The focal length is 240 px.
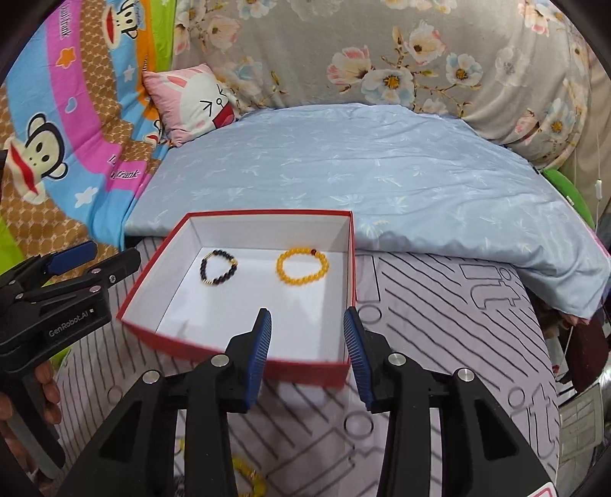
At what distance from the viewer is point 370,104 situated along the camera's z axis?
32.60 inches

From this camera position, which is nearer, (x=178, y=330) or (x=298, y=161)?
(x=178, y=330)

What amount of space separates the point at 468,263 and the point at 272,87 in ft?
3.219

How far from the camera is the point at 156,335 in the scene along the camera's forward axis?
6.65 inches

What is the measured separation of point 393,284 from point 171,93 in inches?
35.64

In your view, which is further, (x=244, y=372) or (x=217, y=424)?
(x=244, y=372)

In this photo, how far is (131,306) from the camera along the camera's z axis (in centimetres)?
20.1

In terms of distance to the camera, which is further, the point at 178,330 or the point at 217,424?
the point at 178,330

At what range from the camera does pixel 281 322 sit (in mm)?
246

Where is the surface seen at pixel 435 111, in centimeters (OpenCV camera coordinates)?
(55.3, -62.8, 76.3)

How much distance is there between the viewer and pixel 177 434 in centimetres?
15.3

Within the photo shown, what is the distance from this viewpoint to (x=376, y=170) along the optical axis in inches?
16.79

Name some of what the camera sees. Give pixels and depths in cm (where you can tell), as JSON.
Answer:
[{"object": "striped grey mat", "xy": [439, 324], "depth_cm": 22.3}, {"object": "yellow bead bracelet", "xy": [303, 265]}, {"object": "dark bead bracelet", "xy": [218, 267]}, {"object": "pink rabbit pillow", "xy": [191, 99], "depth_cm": 64.7}]

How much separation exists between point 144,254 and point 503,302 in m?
0.558

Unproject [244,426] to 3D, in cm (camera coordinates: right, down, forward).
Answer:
(-5.5, 14.9, 16.5)

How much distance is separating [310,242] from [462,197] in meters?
0.296

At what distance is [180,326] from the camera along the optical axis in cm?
24.5

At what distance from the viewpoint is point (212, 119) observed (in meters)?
0.757
